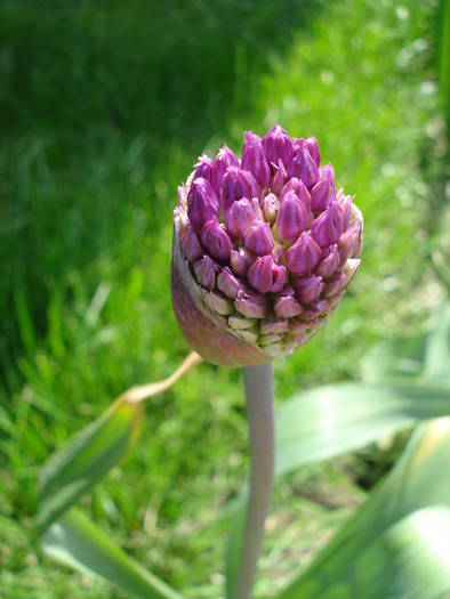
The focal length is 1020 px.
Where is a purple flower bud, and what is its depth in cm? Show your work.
Pixel: (255, 159)
Endpoints: (246, 131), (264, 186)
Span in pixels = sqrt((264 - 246)**2 + (186 - 131)**2) = 58 px
Physical span ~ 1.1 cm
Distance from the camera = focal length * physical span / span in pixels = 1020 * 1.1 / 58 = 19.3 cm
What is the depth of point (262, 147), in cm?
19.5
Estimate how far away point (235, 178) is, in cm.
18.8
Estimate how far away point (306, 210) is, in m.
0.189
